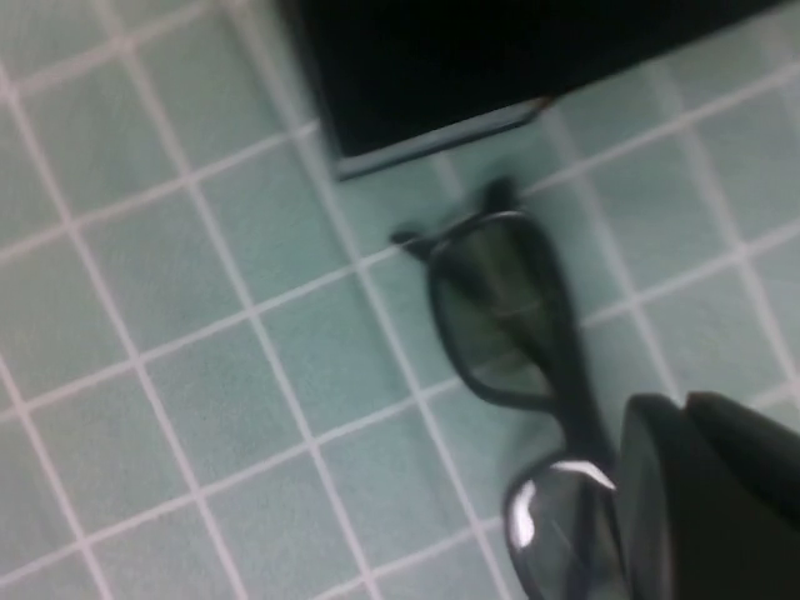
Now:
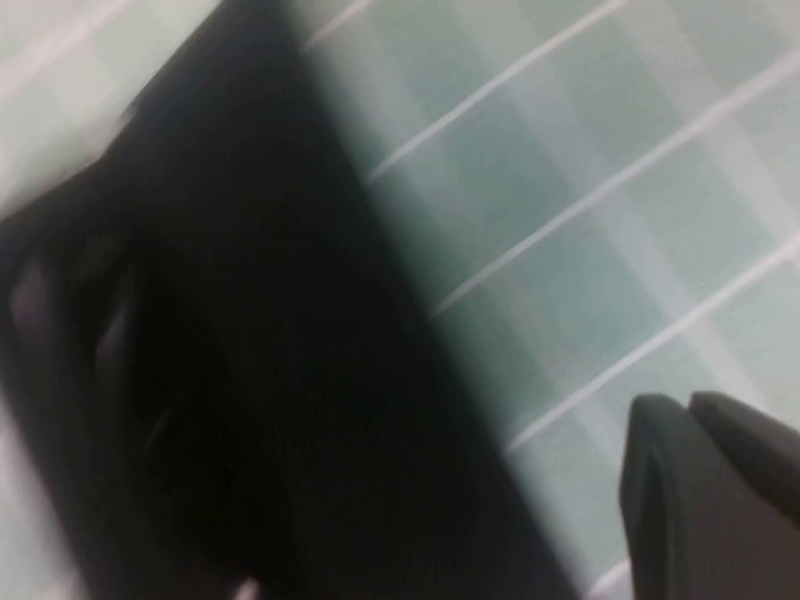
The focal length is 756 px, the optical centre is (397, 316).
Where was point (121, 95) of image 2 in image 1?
out of view
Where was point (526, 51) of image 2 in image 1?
out of view
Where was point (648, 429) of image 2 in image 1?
on the gripper
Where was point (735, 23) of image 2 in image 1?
out of view
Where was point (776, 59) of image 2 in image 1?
out of view
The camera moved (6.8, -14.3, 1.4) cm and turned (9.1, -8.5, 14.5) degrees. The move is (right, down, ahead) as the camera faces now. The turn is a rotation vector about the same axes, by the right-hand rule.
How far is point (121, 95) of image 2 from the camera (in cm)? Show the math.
Same point in image 1: out of view, so can't triangulate
Depth ≈ 27.6 cm
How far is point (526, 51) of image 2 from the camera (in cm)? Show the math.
Same point in image 1: out of view, so can't triangulate
Depth ≈ 26.0 cm
